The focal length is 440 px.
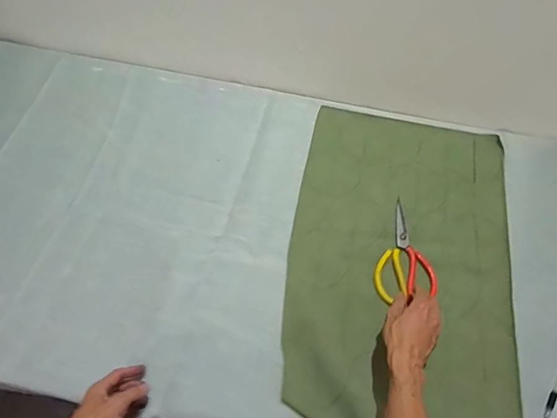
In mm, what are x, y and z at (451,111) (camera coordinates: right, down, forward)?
(362, -205, 921)

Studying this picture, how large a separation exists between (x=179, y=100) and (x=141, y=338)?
0.52 meters

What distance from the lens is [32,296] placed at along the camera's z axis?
78.3 centimetres

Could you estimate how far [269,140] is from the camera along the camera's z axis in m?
0.93

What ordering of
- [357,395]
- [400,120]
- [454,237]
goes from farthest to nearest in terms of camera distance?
1. [400,120]
2. [454,237]
3. [357,395]

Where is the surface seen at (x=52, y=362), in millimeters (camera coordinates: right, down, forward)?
(-374, 254, 736)

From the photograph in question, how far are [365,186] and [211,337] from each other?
413 millimetres

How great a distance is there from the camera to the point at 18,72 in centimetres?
101.3

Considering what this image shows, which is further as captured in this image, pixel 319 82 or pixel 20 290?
pixel 319 82

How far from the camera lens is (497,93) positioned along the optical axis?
0.88 meters

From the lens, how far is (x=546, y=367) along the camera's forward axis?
0.72 meters

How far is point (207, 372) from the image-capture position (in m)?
0.73

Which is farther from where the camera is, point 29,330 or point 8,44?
point 8,44

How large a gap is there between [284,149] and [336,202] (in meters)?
0.16

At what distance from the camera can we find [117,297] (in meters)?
0.79

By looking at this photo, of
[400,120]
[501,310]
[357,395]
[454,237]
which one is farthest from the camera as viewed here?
[400,120]

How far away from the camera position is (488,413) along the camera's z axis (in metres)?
0.68

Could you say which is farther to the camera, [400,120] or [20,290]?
[400,120]

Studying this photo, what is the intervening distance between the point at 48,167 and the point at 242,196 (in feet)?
1.29

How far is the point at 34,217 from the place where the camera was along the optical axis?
0.84m

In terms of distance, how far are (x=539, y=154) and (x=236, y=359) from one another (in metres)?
0.72

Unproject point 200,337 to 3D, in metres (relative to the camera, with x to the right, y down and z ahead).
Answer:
(-0.133, 0.219, 0.753)

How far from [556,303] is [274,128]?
2.051 feet
